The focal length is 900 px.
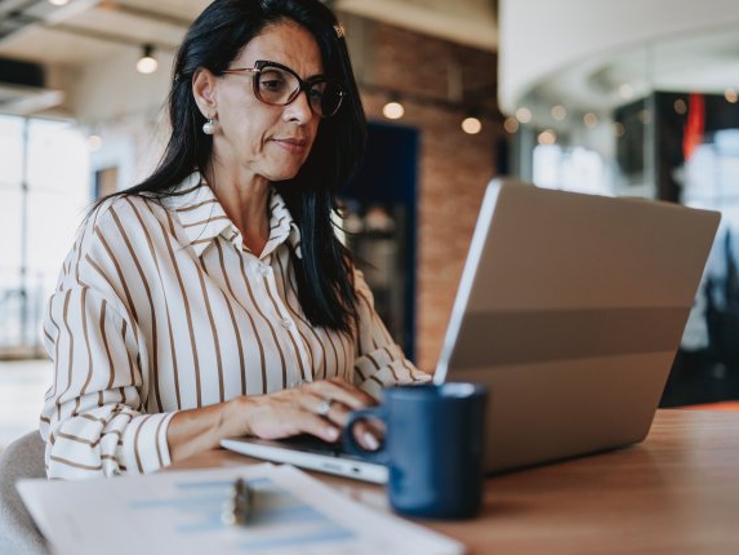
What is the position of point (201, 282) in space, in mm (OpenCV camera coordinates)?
(-280, 8, 1494)

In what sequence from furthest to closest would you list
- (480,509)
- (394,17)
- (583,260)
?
(394,17), (583,260), (480,509)

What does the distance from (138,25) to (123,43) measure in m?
0.63

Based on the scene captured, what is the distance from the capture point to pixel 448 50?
935 cm

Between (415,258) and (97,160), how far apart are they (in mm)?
4848

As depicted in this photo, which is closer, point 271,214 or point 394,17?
point 271,214

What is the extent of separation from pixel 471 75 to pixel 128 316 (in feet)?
28.3

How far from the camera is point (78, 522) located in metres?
0.71

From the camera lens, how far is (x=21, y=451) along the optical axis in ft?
4.37

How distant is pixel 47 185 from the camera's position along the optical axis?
13182mm

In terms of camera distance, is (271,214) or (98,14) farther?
(98,14)

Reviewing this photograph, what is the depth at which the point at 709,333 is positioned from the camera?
6453 mm

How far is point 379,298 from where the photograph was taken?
8.93 meters

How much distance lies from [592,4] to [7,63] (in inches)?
324

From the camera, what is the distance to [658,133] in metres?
6.62

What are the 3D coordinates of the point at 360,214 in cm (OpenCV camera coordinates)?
(-9, -62, 890)

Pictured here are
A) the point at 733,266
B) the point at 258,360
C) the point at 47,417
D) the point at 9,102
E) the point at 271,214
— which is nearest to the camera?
the point at 47,417

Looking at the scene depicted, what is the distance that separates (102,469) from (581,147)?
683 centimetres

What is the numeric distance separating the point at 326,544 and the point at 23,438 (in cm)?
84

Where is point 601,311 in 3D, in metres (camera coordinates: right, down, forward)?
(0.26, 0.04, 1.00)

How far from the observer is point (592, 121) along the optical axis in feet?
23.7

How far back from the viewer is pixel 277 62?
5.15 ft

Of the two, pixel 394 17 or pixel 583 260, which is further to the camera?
pixel 394 17
